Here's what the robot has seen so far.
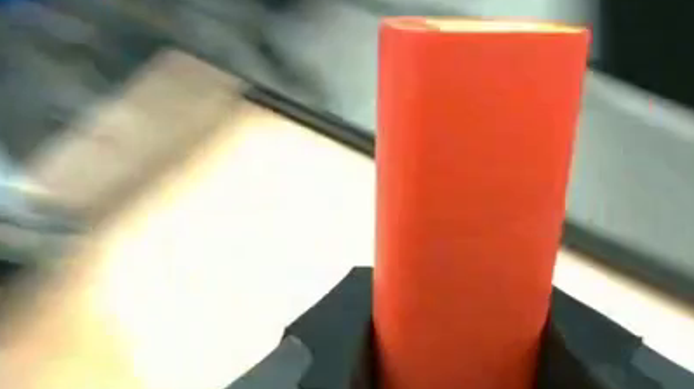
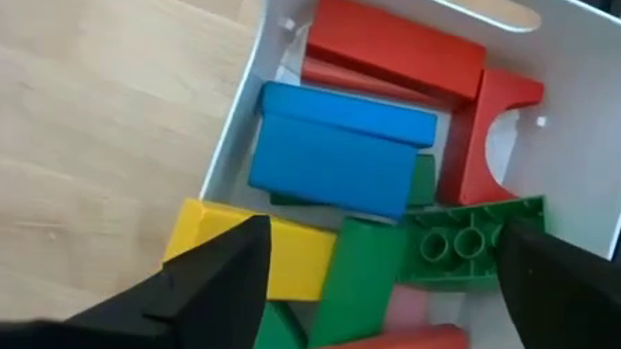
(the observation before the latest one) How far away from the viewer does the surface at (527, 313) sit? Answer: 7.6 cm
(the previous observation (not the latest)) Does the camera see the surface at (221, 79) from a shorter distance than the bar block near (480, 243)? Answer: No
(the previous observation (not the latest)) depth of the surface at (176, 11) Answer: 240.8 cm
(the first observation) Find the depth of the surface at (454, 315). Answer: 7.6 cm
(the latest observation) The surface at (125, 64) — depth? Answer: 21.3 cm
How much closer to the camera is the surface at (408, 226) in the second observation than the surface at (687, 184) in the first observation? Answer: 121.9 cm
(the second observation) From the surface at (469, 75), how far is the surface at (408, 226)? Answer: 7.1 cm
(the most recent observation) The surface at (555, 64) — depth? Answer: 17.4 cm
